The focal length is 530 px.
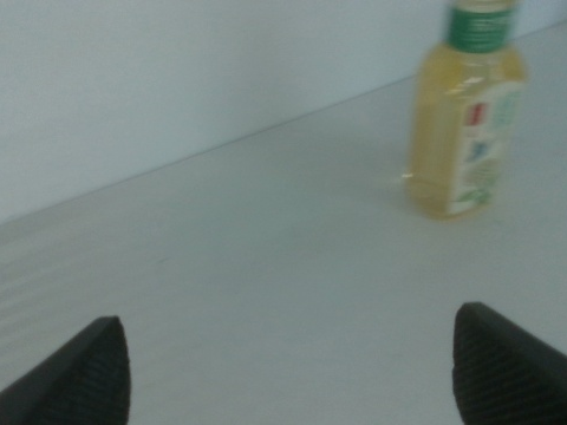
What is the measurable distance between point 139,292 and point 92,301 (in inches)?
1.54

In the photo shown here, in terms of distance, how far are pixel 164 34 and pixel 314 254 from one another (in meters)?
0.226

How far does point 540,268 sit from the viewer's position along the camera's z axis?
41.0 centimetres

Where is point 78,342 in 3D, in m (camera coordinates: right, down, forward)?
(-0.038, 0.025, 0.101)

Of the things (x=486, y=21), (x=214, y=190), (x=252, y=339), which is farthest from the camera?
(x=214, y=190)

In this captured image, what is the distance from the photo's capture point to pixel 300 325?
39.7 centimetres

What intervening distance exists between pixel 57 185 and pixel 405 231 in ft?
1.074

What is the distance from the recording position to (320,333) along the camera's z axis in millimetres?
390

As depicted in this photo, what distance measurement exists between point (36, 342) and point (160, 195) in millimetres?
178

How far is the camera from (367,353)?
373 millimetres

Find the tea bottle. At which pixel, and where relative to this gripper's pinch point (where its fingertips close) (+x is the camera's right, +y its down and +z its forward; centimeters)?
[469, 118], offset (12.1, -9.4, 24.0)

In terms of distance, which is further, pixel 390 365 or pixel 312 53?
pixel 312 53

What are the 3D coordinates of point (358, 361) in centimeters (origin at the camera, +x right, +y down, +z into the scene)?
(5.2, 10.3, 36.9)

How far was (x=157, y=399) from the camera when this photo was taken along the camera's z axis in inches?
14.51

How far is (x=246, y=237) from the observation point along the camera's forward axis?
476 millimetres

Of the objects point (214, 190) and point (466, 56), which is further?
point (214, 190)

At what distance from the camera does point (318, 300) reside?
41.3 centimetres

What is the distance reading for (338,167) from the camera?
0.533 m
